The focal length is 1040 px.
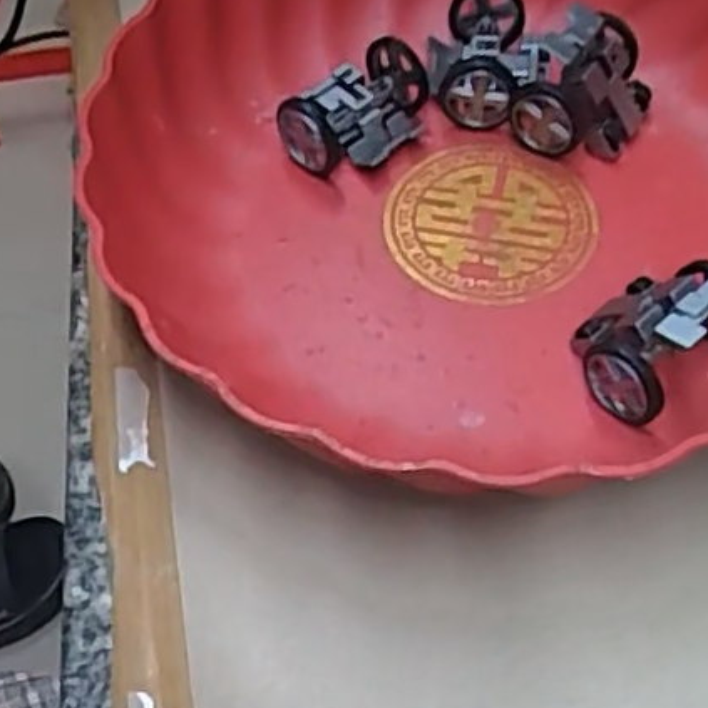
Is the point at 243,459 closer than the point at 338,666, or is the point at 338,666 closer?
the point at 338,666

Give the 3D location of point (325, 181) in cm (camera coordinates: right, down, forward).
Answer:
(-1.0, -6.0, 37.4)

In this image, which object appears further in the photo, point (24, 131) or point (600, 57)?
point (24, 131)

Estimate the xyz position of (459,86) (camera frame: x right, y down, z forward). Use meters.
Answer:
(0.037, -0.093, 0.376)

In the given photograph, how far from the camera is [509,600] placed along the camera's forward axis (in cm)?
28.2

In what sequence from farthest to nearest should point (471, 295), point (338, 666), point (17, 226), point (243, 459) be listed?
point (17, 226)
point (471, 295)
point (243, 459)
point (338, 666)

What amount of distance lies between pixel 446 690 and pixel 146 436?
121 mm

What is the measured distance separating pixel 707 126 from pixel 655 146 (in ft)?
0.069

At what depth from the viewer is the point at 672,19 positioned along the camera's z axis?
1.300ft

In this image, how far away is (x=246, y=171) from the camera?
0.381 metres

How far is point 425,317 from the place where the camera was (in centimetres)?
34.2

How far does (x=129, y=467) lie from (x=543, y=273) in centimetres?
14.8

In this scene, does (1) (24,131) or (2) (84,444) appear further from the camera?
(1) (24,131)

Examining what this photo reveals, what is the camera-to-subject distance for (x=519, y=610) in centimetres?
28.0

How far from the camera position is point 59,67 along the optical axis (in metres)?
1.364

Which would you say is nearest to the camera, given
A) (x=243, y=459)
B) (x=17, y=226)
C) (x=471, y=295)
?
(x=243, y=459)

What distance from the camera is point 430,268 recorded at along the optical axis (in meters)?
0.351

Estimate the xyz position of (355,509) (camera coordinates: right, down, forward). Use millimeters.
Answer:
(1, 46, 301)

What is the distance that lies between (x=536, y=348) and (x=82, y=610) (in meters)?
0.159

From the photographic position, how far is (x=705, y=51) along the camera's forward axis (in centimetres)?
38.9

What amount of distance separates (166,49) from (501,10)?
12.6 cm

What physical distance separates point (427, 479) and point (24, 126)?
4.443 ft

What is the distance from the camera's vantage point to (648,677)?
0.268 metres
